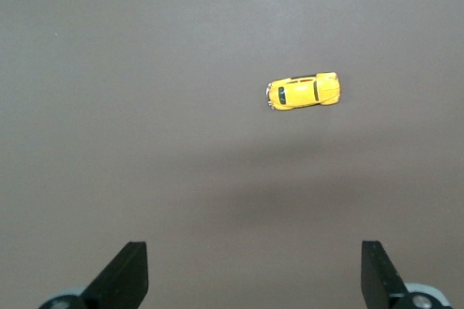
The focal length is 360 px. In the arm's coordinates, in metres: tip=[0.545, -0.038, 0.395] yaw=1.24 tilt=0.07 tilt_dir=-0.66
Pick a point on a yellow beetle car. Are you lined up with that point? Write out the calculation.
Yellow beetle car: pixel (289, 94)
Going straight down, the gripper lands at: (277, 111)
Offset right in the image ≈ 0.018 m
Offset up in the image ≈ 0.030 m
Image right, in the arm's axes = (cos(yaw), sin(yaw)) = (cos(1.24), sin(1.24)) = (0.325, 0.946)
Image up, in the arm's axes = (-sin(yaw), cos(yaw)) = (-0.946, 0.325)
Move = offset right × image right + offset up × image up = 0.018 × (0.325, 0.946) + 0.030 × (-0.946, 0.325) = (-0.023, 0.027) m
Goal = tip + move = (0.545, -0.038) + (-0.023, 0.027) = (0.522, -0.011) m
Distance to move = √((-0.023)² + 0.027²) = 0.035 m
Lined up (within 0.02 m)? 0.035 ≥ 0.02, so no
